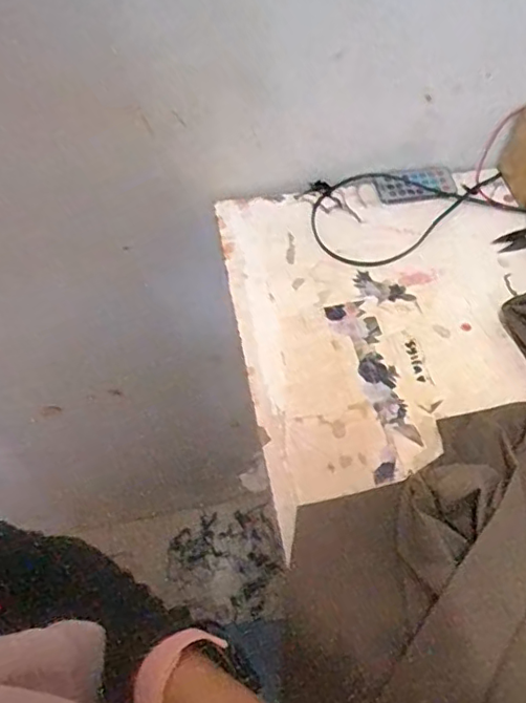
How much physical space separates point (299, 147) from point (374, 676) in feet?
1.613

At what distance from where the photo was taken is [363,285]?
574 millimetres

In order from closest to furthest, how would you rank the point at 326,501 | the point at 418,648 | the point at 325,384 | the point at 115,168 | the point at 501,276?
the point at 418,648
the point at 326,501
the point at 325,384
the point at 501,276
the point at 115,168

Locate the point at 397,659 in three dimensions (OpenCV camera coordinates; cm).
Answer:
(8.3, 19.1, 35.4)

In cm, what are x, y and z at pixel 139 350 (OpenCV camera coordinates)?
(-16.7, 0.1, 85.5)

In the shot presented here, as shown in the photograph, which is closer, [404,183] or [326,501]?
[326,501]

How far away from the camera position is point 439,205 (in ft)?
2.051

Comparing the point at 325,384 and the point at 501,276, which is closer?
the point at 325,384

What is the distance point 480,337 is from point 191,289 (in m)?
0.390

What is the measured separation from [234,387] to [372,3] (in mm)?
559

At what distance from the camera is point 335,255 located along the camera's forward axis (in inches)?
23.43

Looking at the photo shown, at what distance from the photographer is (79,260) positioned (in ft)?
2.324

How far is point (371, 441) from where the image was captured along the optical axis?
47.9cm

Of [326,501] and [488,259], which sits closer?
[326,501]

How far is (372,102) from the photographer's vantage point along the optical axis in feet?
1.924

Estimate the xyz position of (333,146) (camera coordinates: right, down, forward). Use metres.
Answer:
(0.073, -0.206, 0.623)

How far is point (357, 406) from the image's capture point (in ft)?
1.635

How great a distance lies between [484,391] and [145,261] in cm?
42.5

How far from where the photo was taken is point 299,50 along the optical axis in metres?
0.556

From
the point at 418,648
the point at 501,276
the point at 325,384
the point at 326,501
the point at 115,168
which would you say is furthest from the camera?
the point at 115,168

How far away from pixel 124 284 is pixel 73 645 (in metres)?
0.528

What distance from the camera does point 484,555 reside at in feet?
1.200

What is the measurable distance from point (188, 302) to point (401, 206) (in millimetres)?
310
